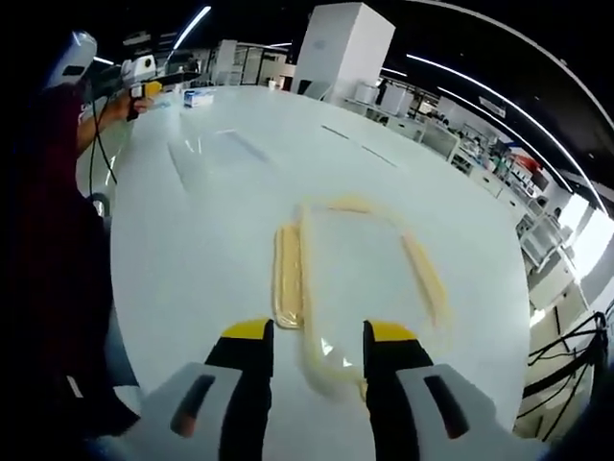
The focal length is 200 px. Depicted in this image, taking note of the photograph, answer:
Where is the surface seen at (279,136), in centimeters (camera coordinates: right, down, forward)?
(-9.5, -23.0, 43.2)

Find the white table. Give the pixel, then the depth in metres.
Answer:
(192, 250), 0.165 metres

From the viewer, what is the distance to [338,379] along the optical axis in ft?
0.387

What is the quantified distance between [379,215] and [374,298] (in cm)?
13.9

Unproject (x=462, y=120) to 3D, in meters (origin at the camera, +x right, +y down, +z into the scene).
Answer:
(4.325, -3.461, 4.276)

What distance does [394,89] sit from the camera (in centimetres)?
203.3

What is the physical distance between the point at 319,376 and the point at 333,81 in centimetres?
343.4

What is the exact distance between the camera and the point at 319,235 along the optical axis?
0.726ft

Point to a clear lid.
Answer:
(211, 154)

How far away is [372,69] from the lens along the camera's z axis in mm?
2652

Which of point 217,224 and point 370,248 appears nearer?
point 217,224

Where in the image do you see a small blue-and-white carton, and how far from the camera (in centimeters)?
(199, 96), 56.0 centimeters

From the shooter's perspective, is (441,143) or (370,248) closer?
(370,248)

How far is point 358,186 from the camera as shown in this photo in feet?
1.085

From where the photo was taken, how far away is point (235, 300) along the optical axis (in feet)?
0.475

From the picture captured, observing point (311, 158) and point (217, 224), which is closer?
point (217, 224)

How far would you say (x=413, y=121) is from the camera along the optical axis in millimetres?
2125

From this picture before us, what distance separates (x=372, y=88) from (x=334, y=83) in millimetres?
608

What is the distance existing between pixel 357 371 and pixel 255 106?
0.880 m

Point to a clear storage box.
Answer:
[360,264]

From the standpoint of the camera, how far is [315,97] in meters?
1.609
